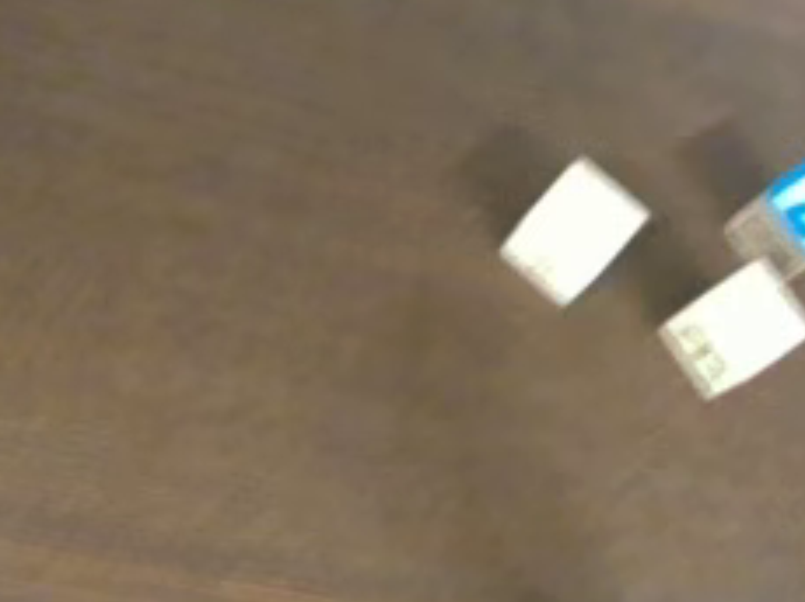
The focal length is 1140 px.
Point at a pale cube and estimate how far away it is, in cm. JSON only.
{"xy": [740, 327], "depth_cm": 37.3}
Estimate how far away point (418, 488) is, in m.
0.380
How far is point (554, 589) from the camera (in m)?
0.379
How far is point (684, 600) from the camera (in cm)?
38.3
